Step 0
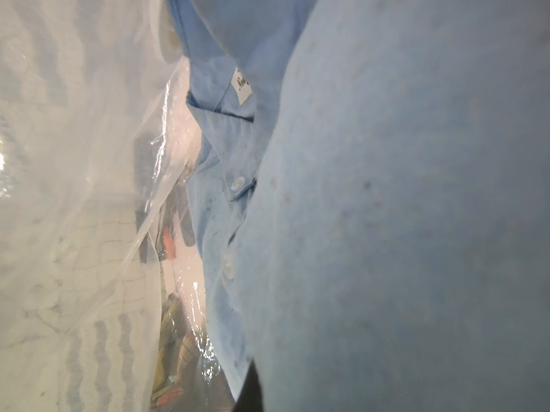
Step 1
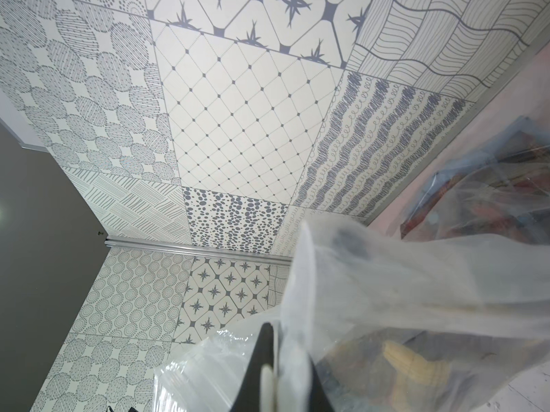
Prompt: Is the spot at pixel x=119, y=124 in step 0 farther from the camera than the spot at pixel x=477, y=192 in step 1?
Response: Yes.

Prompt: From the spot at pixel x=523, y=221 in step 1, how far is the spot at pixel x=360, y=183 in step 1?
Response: 14.5 inches.

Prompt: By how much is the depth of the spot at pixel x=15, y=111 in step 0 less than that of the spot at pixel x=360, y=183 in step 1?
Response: 9.2 inches.

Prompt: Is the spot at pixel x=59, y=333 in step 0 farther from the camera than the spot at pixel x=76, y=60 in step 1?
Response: Yes.

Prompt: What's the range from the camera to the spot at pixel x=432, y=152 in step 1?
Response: 20.9 inches.

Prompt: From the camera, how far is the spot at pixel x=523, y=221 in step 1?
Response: 11.5 inches.

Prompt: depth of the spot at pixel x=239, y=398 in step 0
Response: 2.4 inches.

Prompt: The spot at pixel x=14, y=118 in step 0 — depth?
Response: 16.7 inches.

